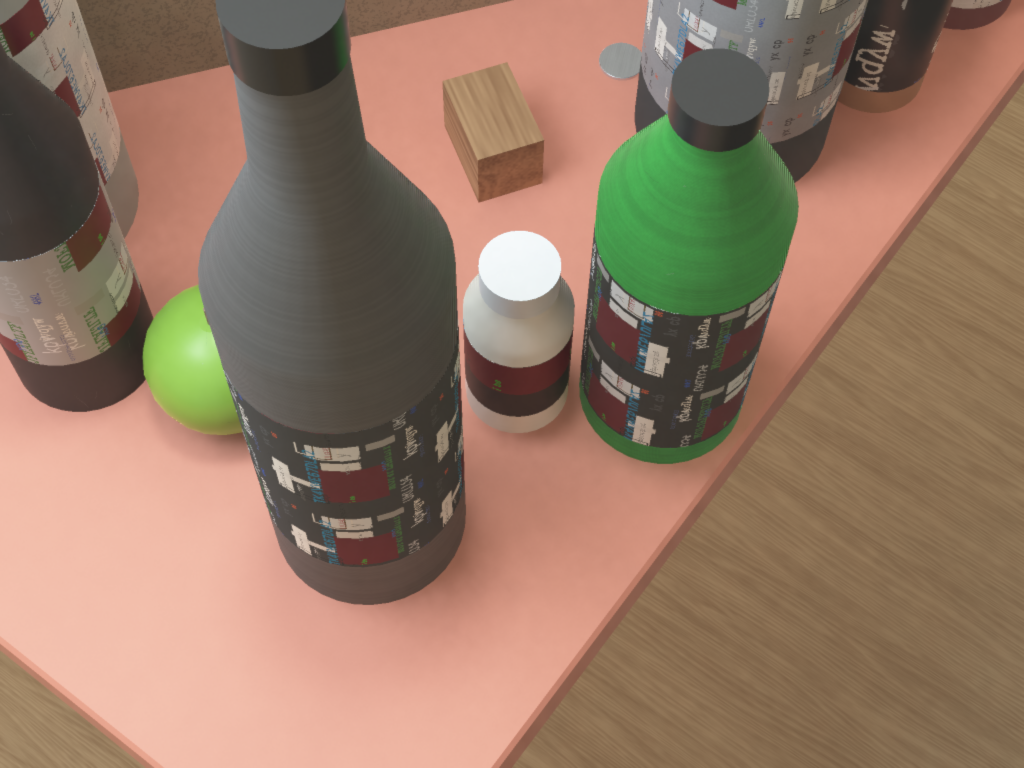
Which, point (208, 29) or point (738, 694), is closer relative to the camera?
point (208, 29)

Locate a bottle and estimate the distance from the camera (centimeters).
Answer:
[518, 334], 58.8 centimeters

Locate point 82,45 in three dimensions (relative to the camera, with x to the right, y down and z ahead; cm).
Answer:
(-16.4, -12.9, 60.8)

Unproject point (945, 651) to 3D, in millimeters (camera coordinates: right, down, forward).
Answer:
(392, 242, 1439)

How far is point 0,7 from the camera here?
0.546m

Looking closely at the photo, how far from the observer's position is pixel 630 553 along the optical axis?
24.71 inches

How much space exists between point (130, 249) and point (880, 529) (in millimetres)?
972

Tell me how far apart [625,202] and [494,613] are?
0.180m

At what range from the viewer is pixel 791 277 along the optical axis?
0.688m

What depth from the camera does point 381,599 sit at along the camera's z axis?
0.613 meters

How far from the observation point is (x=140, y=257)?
2.264 feet

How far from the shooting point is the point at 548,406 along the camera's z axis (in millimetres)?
640

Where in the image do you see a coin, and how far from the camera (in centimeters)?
(620, 61), 74.1 centimeters

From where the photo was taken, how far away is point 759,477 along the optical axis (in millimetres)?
1518

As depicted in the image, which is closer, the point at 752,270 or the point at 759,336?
the point at 752,270

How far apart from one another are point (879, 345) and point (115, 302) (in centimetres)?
110.8

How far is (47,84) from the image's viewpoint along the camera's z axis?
590 mm

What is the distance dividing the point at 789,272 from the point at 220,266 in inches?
12.41

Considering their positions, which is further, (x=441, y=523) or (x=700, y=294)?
(x=441, y=523)
